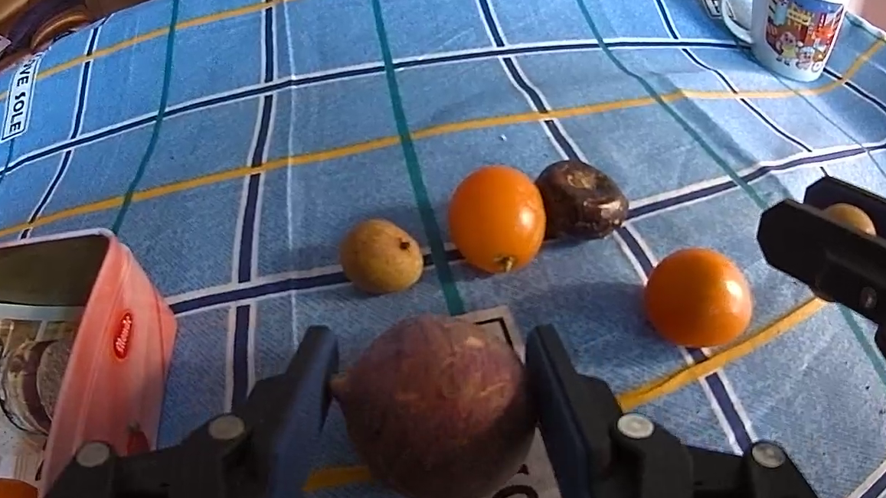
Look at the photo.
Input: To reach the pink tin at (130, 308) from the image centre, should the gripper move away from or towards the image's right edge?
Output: Away from
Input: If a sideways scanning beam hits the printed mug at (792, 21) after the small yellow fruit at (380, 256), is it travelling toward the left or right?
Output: Right
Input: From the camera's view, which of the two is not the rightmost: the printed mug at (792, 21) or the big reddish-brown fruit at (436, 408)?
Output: The big reddish-brown fruit
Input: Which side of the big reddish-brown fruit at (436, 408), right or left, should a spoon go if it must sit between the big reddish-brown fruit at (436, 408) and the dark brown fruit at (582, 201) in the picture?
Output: Right
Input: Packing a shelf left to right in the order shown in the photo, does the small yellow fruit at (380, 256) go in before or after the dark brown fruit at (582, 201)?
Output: Before
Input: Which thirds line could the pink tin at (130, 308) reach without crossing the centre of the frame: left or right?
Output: Left
